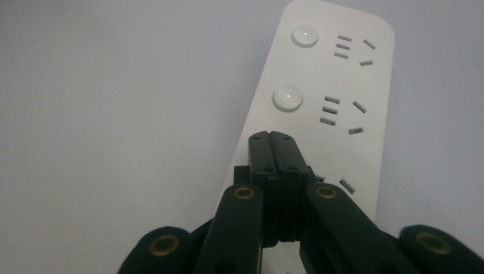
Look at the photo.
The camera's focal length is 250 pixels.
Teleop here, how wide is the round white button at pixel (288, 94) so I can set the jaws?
1.4 centimeters

